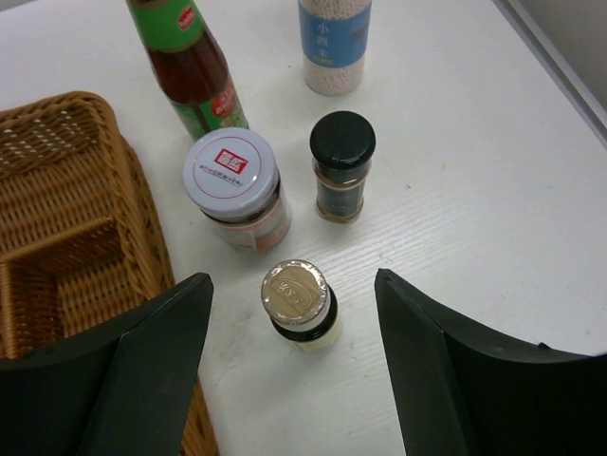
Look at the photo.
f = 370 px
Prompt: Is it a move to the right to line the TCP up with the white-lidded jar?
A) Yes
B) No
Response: B) No

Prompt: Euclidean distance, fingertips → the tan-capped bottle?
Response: 0.7 inches

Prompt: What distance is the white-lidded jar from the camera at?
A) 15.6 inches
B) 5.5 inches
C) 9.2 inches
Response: C) 9.2 inches

